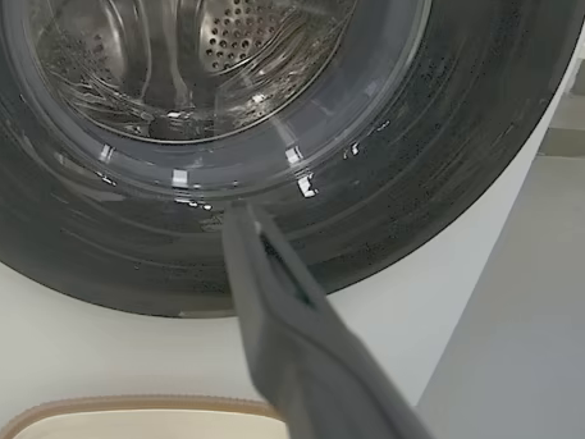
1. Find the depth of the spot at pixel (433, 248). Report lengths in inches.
~24.2 inches
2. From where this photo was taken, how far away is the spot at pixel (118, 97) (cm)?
~46.9 centimeters
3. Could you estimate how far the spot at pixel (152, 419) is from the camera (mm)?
~557 millimeters
